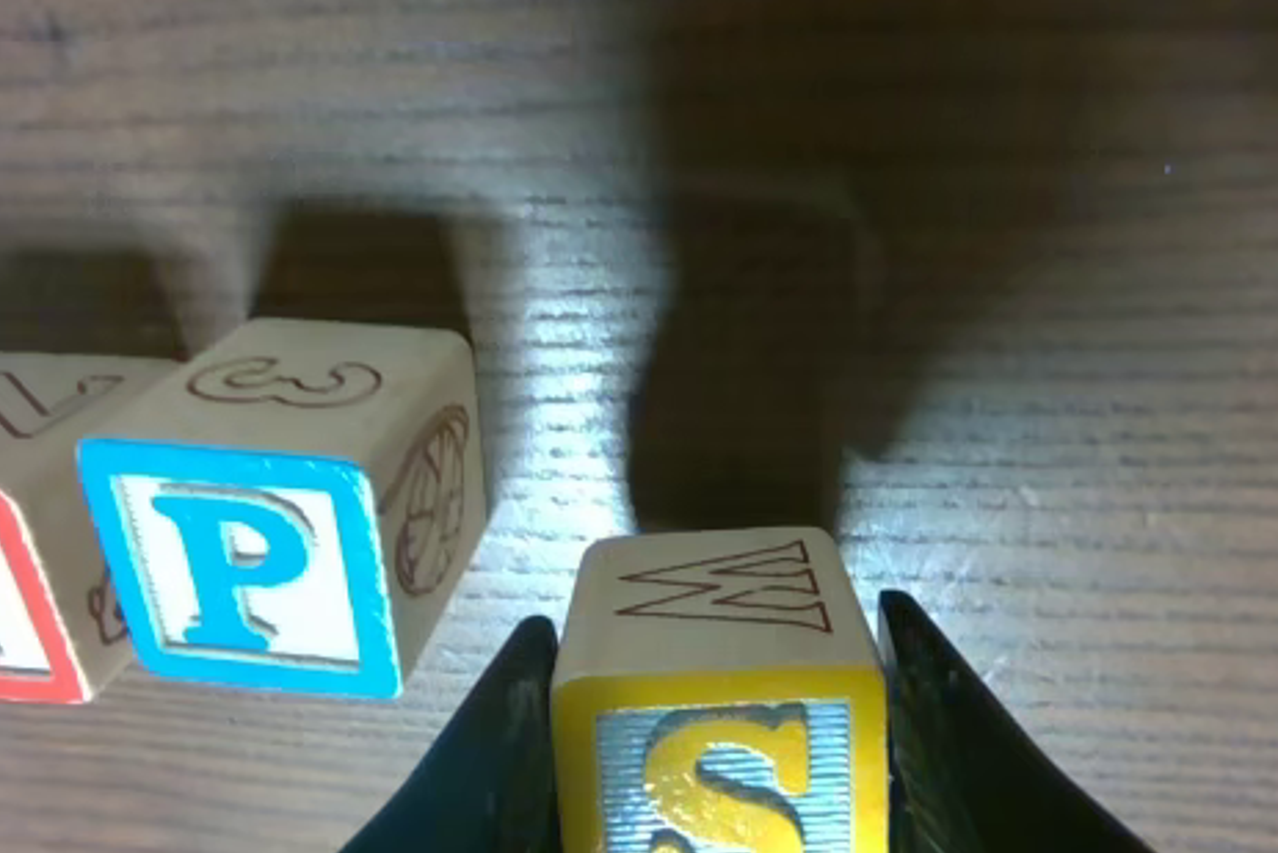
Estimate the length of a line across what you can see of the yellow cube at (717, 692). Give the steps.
Physical size ~ 2.9 cm
Edge pixels: (553, 692), (884, 692)
Size in pixels = 884 - 553 = 331 px
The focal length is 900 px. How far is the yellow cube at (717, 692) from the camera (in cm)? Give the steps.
Depth = focal length * physical size / size in pixels = 900 * 2.9 / 331 = 7.9 cm
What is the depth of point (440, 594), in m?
0.103
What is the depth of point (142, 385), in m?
0.109
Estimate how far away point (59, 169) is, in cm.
10.6
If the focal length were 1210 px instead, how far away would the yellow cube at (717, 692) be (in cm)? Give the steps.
Depth = focal length * physical size / size in pixels = 1210 * 2.9 / 331 = 10.6 cm
